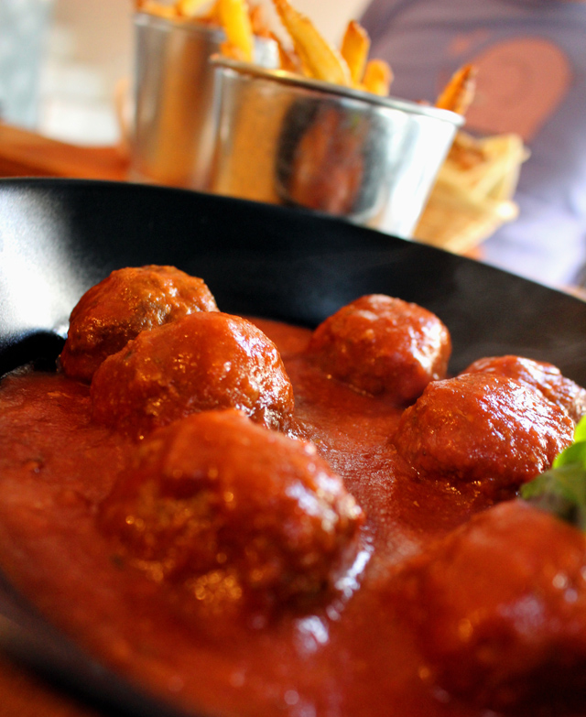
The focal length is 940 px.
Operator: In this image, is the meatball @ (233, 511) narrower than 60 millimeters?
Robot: Yes.
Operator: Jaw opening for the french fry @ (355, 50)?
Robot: 9 millimeters.
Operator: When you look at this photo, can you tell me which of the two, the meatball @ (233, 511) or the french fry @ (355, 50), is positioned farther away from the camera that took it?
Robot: The french fry.
